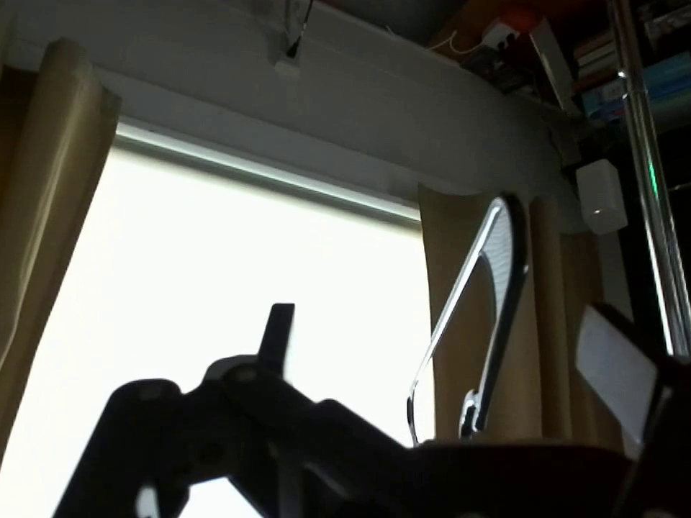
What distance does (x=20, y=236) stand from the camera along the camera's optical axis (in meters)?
0.912

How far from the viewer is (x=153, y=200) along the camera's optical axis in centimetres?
123.7

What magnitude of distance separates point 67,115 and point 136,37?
459mm

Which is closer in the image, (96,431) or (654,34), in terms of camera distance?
(96,431)

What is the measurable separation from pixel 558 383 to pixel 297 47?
48.08 inches

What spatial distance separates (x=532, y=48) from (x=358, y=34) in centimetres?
63.6

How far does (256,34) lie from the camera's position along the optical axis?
1592 millimetres

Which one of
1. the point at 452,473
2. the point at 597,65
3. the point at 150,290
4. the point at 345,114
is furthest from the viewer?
the point at 597,65

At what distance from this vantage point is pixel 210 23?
1.519 m

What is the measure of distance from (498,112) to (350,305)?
109.6 centimetres

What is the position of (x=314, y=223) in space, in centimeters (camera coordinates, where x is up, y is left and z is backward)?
(9.7, 8.4, -144.0)

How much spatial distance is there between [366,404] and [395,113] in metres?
0.953

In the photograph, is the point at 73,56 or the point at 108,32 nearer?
the point at 73,56

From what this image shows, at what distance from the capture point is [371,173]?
1589 millimetres

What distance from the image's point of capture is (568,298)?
5.361 feet

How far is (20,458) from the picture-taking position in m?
0.944

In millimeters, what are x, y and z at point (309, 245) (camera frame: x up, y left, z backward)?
(36, 96, -1411)

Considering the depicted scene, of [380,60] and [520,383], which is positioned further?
[380,60]

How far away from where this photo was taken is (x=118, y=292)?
44.51 inches

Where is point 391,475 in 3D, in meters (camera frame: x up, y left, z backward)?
(-0.031, -0.007, -0.077)

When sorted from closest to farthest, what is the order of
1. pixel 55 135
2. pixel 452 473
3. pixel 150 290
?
1. pixel 452 473
2. pixel 55 135
3. pixel 150 290

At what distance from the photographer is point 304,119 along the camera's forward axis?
1549 millimetres

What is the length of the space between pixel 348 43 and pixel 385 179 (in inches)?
20.65
